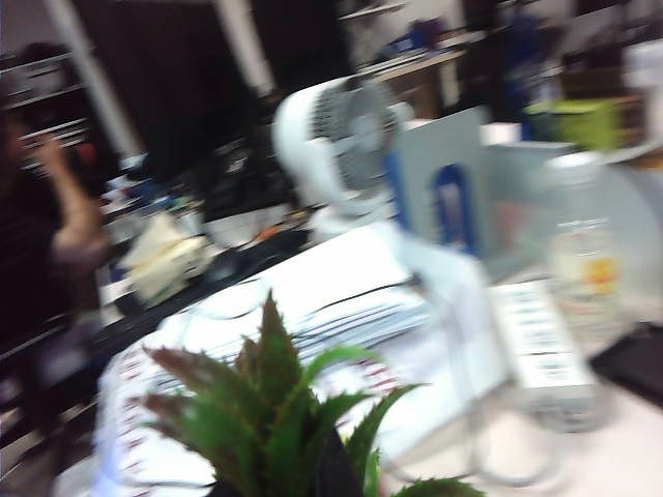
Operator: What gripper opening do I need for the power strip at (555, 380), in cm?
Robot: About 6.5 cm.
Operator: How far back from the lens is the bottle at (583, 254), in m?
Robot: About 0.486 m.
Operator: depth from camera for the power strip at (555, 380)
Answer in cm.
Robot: About 42.6 cm.
